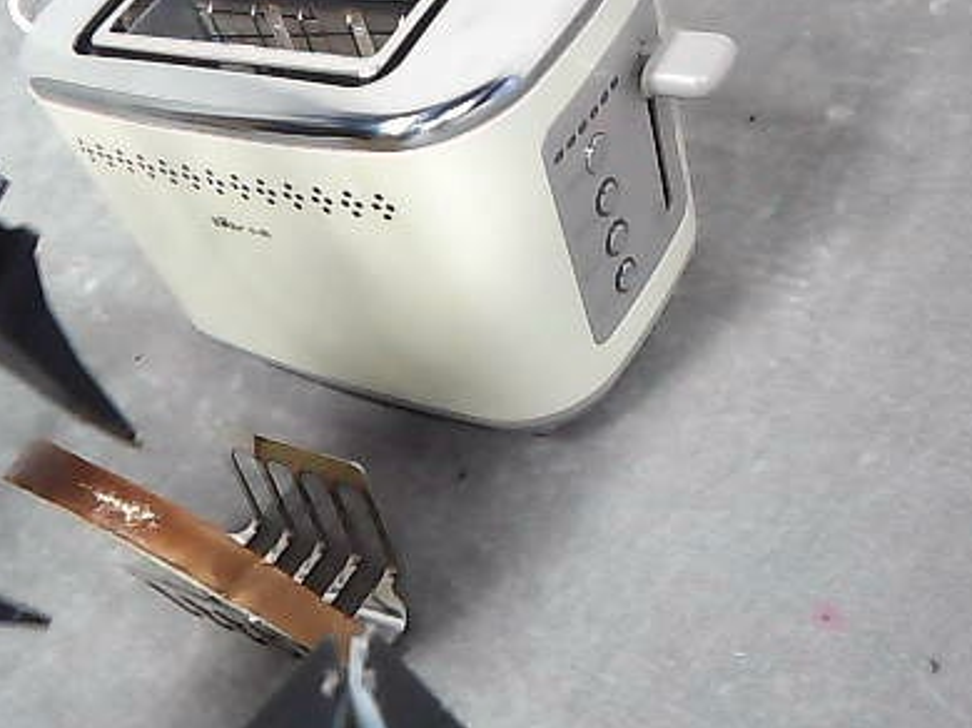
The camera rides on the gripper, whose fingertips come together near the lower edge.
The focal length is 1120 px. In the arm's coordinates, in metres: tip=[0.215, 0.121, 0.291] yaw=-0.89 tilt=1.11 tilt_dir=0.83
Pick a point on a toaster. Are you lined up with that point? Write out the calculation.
Toaster: at (385, 130)
Spot straight below the gripper: below the picture
Gap right in the picture ≈ -0.017 m
Gap up in the picture ≈ 0.253 m
Picture right, in the arm's axes = (cos(yaw), sin(yaw)) = (cos(-0.89), sin(-0.89)) = (0.629, -0.777)
Picture up, in the arm's axes = (-sin(yaw), cos(yaw)) = (0.777, 0.629)
Move = gap right · picture right + gap up · picture up = -0.017 · (0.629, -0.777) + 0.253 · (0.777, 0.629) = (0.186, 0.172) m
Target = tip + move = (0.215, 0.121) + (0.186, 0.172) = (0.401, 0.293) m
Distance to move = √(0.186² + 0.172²) = 0.253 m
Lined up (within 0.02 m)? 0.253 ≥ 0.02, so no
